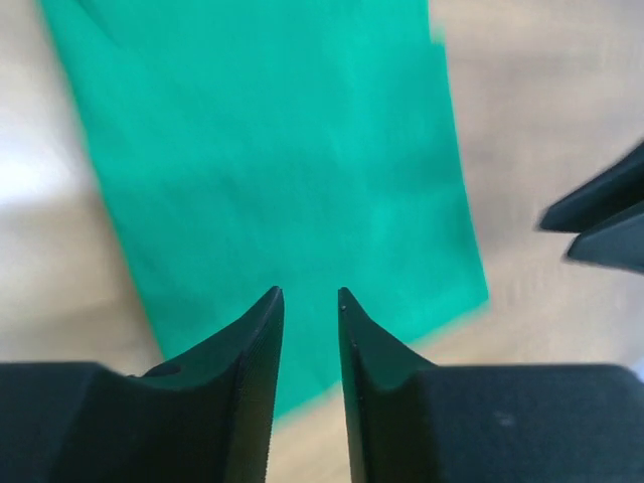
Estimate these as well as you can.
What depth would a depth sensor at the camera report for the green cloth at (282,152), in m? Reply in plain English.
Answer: The depth is 0.216 metres.
